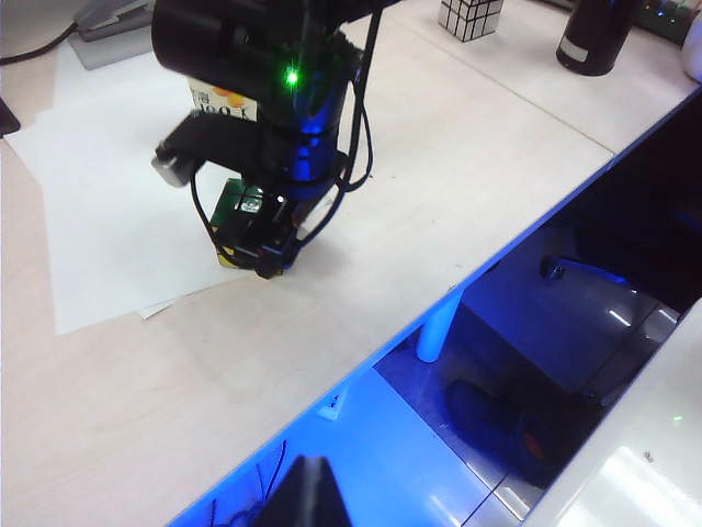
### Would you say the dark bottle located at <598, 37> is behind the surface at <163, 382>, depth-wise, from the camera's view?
yes

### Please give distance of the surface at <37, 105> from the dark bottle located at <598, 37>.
about 0.661 metres

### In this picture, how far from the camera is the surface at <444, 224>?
about 0.490 metres

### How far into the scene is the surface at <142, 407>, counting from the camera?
about 0.377 metres

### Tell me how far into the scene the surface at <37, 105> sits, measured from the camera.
about 0.570 metres

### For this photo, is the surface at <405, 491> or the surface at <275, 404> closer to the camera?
the surface at <275, 404>

